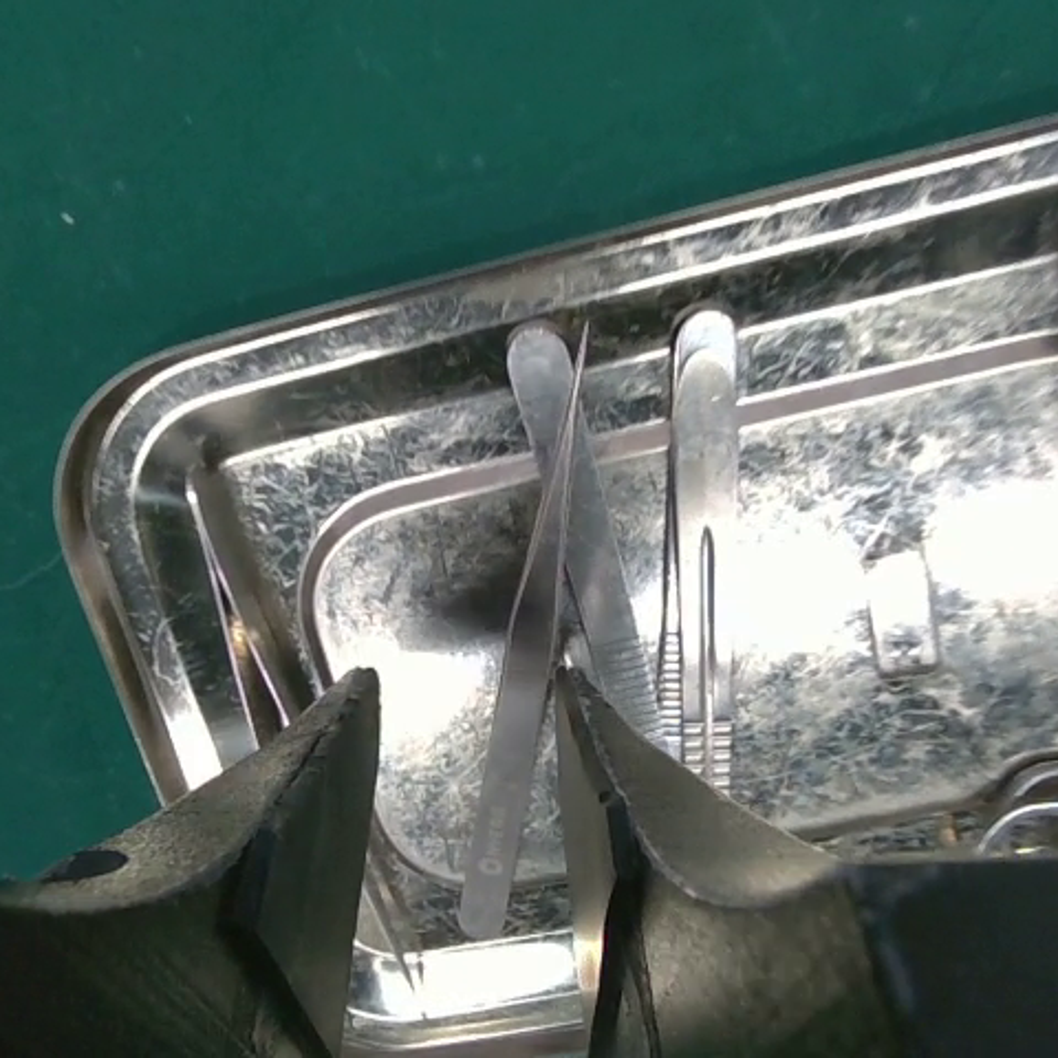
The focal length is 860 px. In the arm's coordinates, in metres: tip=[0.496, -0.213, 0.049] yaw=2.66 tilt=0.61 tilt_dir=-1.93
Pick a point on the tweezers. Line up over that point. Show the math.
Tweezers: at (530, 655)
Spot straight below the gripper: (485, 630)
Error right in the image ≈ 0.009 m
Error up in the image ≈ -0.006 m
Image right, in the arm's axes = (cos(yaw), sin(yaw)) = (cos(2.66), sin(2.66)) = (-0.886, 0.463)
Image up, in the arm's axes = (-sin(yaw), cos(yaw)) = (-0.463, -0.886)
Move = error right × image right + error up × image up = 0.009 × (-0.886, 0.463) + (-0.006) × (-0.463, -0.886) = (-0.005, 0.009) m
Goal = tip + move = (0.496, -0.213) + (-0.005, 0.009) = (0.491, -0.204) m
Length of the move = √((-0.005)² + 0.009²) = 0.010 m
Lined up before the move (within 0.02 m)? 0.010 < 0.02, so yes
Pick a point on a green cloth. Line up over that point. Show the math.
Green cloth: at (54, 188)
Spot straight below the gripper: (485, 630)
Error right in the image ≈ -0.078 m
Error up in the image ≈ 0.083 m
Image right, in the arm's axes = (cos(yaw), sin(yaw)) = (cos(2.66), sin(2.66)) = (-0.886, 0.463)
Image up, in the arm's axes = (-sin(yaw), cos(yaw)) = (-0.463, -0.886)
Move = error right × image right + error up × image up = -0.078 × (-0.886, 0.463) + 0.083 × (-0.463, -0.886) = (0.031, -0.110) m
Goal = tip + move = (0.496, -0.213) + (0.031, -0.110) = (0.527, -0.323) m
Length of the move = √(0.031² + (-0.110)²) = 0.114 m
Lined up before the move (within 0.02 m)? 0.114 ≥ 0.02, so no
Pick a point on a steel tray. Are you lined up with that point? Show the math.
Steel tray: at (907, 296)
Spot straight below the gripper: (485, 630)
Error right in the image ≈ 0.074 m
Error up in the image ≈ 0.065 m
Image right, in the arm's axes = (cos(yaw), sin(yaw)) = (cos(2.66), sin(2.66)) = (-0.886, 0.463)
Image up, in the arm's axes = (-sin(yaw), cos(yaw)) = (-0.463, -0.886)
Move = error right × image right + error up × image up = 0.074 × (-0.886, 0.463) + 0.065 × (-0.463, -0.886) = (-0.096, -0.023) m
Goal = tip + move = (0.496, -0.213) + (-0.096, -0.023) = (0.400, -0.236) m
Length of the move = √((-0.096)² + (-0.023)²) = 0.099 m
Lined up (within 0.02 m)? 0.099 ≥ 0.02, so no
